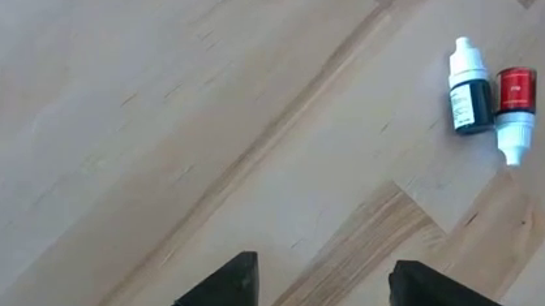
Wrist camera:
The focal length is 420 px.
If I flick the white cap at (514,123) sideways toward whichever left-or-right border of the image is farthest, does it go left or right?

left

If x were measured leftward from the right edge, which of the white cap at (514,123) and the image centre would have the higher x, the object or the centre?

the centre

